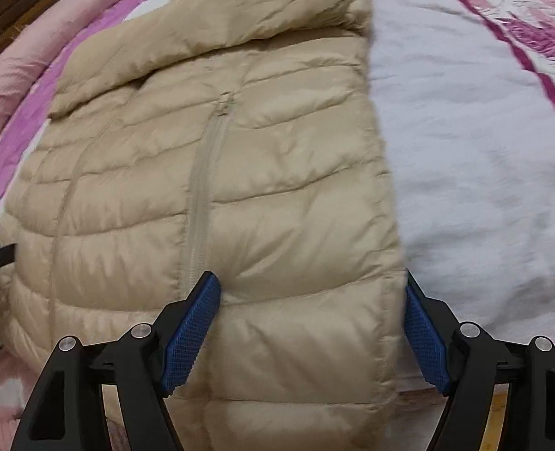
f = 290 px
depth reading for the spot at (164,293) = 11.8 cm
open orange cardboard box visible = no
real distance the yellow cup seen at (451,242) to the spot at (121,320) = not in the image
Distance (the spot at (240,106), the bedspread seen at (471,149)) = 13.5 cm
